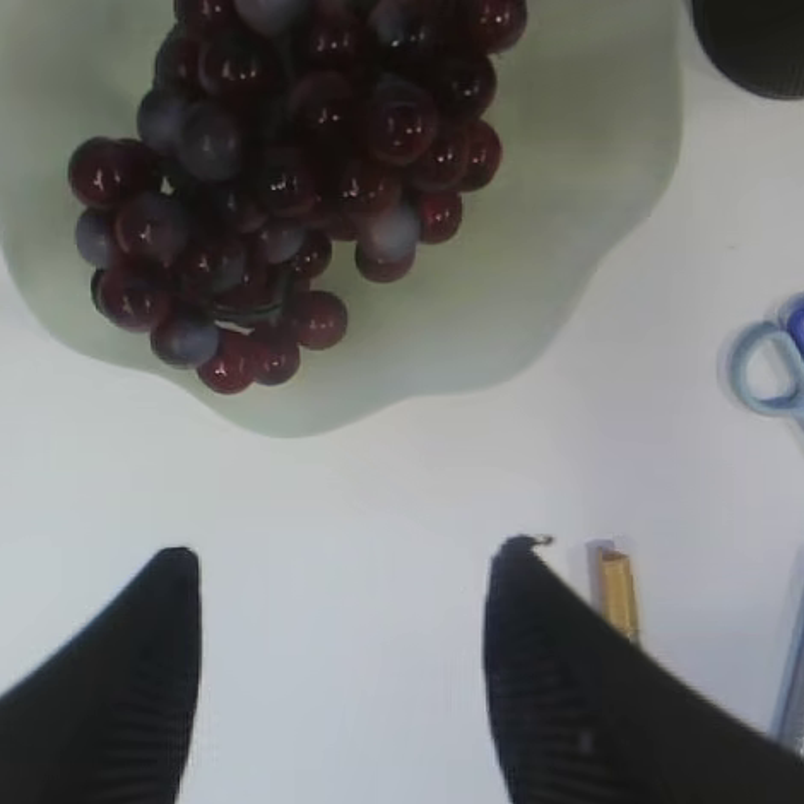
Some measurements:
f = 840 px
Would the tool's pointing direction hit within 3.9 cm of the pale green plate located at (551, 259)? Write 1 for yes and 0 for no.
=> 0
